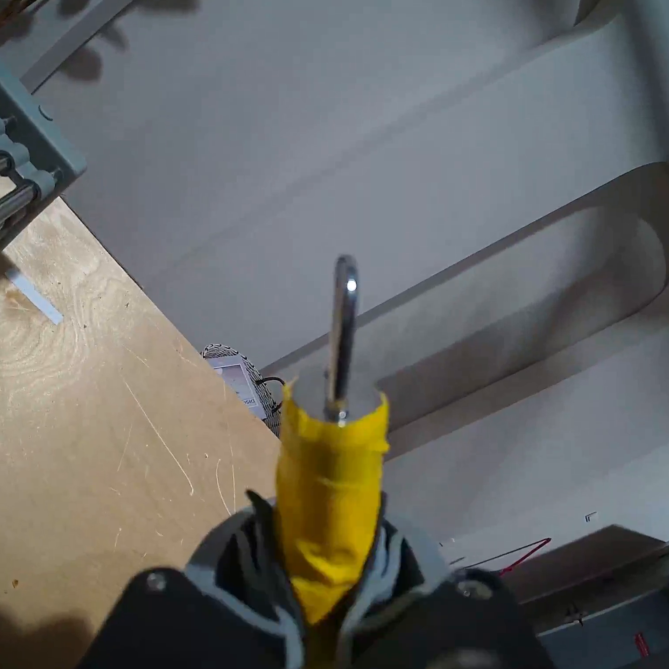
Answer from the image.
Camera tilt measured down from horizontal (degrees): 12
